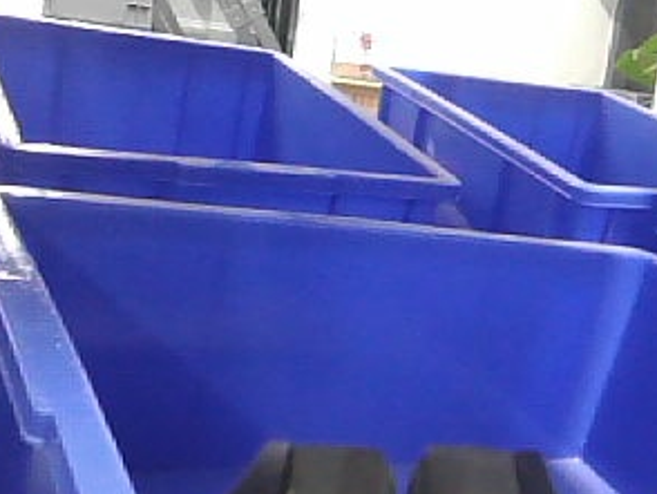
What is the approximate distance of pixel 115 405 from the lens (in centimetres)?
64.8

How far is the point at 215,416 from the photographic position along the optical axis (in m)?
0.678

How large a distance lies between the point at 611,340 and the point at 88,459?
509 mm

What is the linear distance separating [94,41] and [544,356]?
2.124 ft

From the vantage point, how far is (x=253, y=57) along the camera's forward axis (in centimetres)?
122.8

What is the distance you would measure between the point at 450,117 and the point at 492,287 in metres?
0.408

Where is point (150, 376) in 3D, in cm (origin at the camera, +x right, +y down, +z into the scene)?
(-10.5, 7.7, 65.4)

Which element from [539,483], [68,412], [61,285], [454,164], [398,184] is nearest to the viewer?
[539,483]

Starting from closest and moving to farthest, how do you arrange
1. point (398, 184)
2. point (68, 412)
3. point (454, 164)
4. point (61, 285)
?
point (68, 412) < point (61, 285) < point (398, 184) < point (454, 164)

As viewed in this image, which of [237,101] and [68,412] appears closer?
[68,412]

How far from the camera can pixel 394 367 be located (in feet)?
2.373

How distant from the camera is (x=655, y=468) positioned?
2.447ft

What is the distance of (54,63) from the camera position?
118.4 centimetres

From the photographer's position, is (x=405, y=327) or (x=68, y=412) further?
(x=405, y=327)

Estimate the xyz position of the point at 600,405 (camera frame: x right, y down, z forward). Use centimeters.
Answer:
(19.8, 11.6, 79.6)

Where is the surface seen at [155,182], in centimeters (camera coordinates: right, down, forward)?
(-11.6, -4.3, 74.9)

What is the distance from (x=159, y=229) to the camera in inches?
24.69

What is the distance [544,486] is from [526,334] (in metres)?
0.662

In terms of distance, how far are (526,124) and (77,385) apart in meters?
0.998

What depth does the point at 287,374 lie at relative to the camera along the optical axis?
2.262 feet

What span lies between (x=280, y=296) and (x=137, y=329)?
0.289 ft

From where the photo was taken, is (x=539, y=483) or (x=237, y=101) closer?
(x=539, y=483)

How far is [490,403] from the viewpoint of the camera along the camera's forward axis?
766 millimetres
